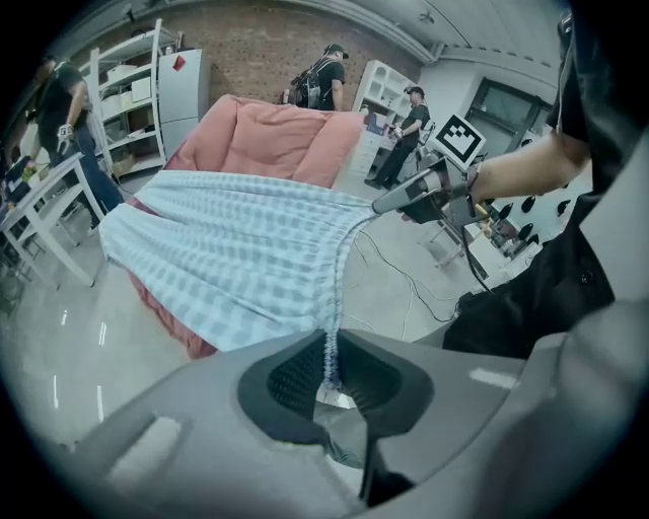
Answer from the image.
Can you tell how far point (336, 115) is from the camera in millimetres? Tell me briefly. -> The z-distance from the camera to point (336, 115) is 410 mm.
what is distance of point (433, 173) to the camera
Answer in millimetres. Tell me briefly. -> The estimated depth of point (433, 173) from the camera is 178 mm.
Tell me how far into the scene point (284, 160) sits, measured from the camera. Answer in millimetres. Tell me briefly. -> Relative to the camera, point (284, 160) sits at a depth of 490 mm.
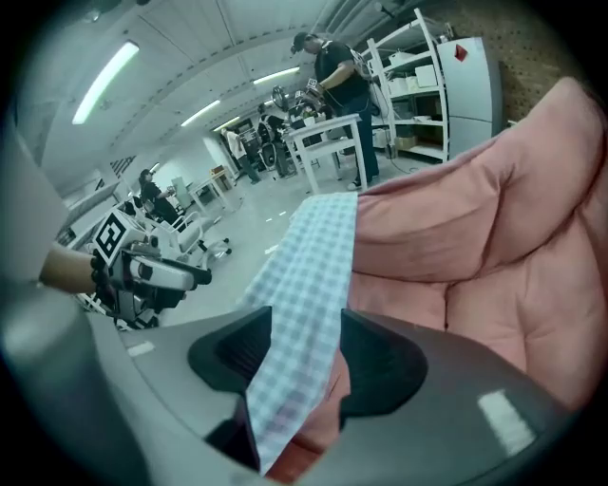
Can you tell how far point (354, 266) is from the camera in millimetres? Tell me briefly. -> The z-distance from the camera to point (354, 266) is 348 mm.
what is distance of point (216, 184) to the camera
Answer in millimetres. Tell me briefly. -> The estimated depth of point (216, 184) from the camera is 2237 mm.
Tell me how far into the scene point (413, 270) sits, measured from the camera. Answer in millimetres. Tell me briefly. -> Relative to the camera, point (413, 270) sits at a depth of 256 mm.
